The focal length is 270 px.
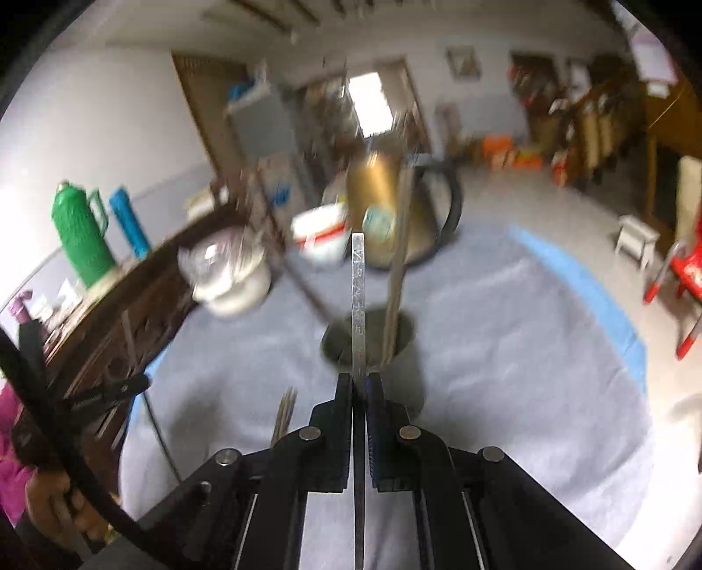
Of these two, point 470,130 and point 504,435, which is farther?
point 470,130

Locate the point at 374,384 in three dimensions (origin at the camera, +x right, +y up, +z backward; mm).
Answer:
(9, -32, -113)

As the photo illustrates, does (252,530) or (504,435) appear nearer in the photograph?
(252,530)

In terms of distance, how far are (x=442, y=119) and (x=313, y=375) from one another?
177.71 inches

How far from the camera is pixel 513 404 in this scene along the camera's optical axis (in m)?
0.222

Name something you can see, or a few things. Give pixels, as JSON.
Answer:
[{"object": "holder cup", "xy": [397, 355]}, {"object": "strip", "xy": [359, 298]}]

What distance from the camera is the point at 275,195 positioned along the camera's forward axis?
1.915 meters

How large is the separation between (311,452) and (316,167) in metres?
3.348

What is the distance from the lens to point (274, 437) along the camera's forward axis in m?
0.276

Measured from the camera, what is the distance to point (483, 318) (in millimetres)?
325

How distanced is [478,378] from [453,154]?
434.2cm

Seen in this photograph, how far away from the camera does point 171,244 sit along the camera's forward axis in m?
0.594

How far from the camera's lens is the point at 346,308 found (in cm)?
43.5

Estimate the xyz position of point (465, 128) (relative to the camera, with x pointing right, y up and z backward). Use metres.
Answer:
(1.751, 2.882, -3.319)

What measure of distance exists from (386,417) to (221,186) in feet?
5.886

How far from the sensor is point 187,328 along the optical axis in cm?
56.3

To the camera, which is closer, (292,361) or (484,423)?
(484,423)

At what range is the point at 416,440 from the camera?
0.075 m
